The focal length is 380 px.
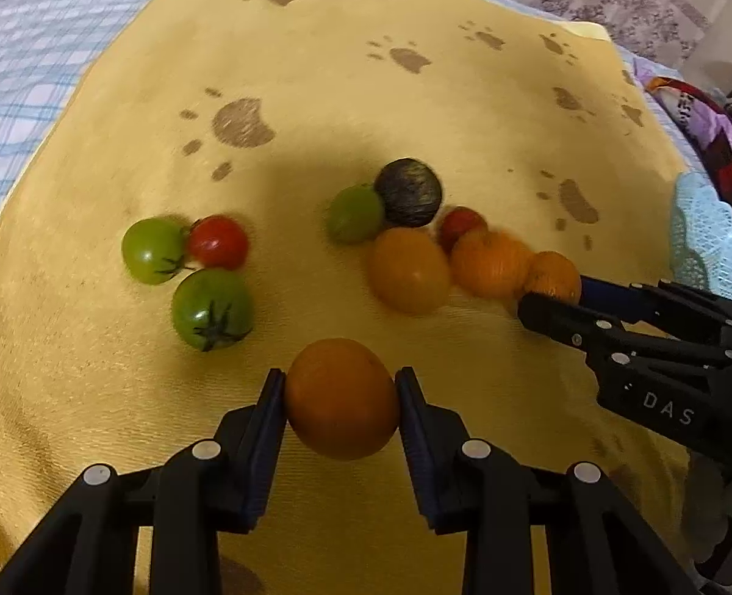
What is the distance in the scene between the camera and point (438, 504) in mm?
66

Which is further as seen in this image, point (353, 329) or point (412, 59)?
point (412, 59)

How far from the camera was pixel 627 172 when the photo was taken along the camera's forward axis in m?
0.30

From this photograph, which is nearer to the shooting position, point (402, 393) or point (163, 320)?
point (402, 393)

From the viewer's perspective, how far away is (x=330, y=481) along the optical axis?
13.4cm

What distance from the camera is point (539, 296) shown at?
0.17m

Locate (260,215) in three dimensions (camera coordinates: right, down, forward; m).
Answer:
(-0.052, -0.041, 0.179)

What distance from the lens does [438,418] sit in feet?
0.30

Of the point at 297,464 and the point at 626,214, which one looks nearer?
the point at 297,464

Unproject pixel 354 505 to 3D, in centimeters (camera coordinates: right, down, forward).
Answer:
(-0.3, 8.1, 13.1)

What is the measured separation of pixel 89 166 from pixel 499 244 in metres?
0.23

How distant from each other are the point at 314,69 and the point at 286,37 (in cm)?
5.3

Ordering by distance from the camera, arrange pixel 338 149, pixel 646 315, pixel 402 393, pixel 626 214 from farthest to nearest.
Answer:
pixel 626 214 > pixel 338 149 > pixel 646 315 > pixel 402 393

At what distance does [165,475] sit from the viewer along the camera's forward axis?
6.4cm

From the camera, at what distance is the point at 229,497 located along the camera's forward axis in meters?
0.07

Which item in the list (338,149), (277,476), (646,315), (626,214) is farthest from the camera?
(626,214)

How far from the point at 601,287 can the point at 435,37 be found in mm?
302

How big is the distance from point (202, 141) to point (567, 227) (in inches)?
9.85

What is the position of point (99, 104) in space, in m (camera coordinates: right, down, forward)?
(-0.171, -0.124, 0.174)

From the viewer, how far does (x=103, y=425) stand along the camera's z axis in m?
0.11

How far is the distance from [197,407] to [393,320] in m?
0.10

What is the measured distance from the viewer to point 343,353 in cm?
11.2

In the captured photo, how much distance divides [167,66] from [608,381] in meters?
0.31
